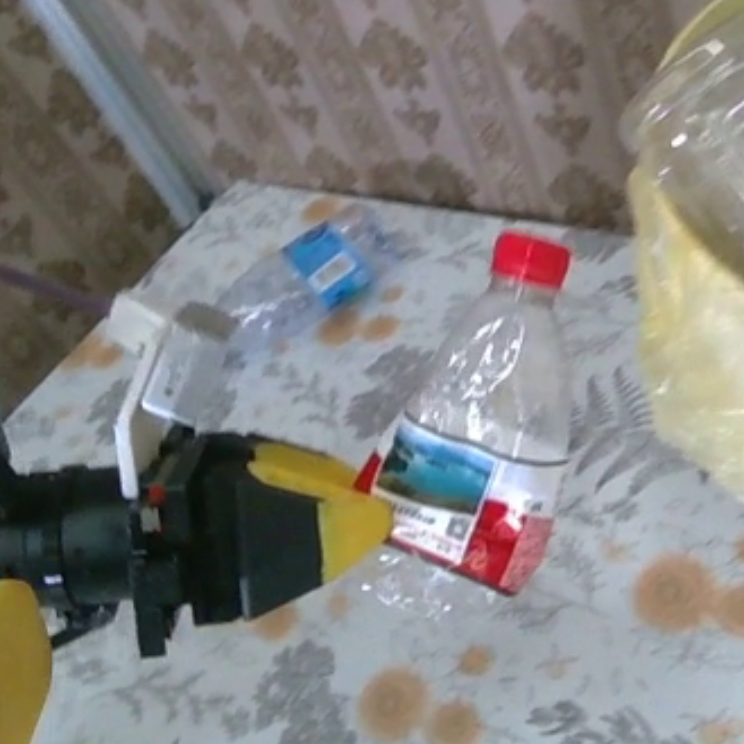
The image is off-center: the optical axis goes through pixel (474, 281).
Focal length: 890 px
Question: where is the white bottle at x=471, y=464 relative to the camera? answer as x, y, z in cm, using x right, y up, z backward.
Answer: -0.1, -7.5, -36.4

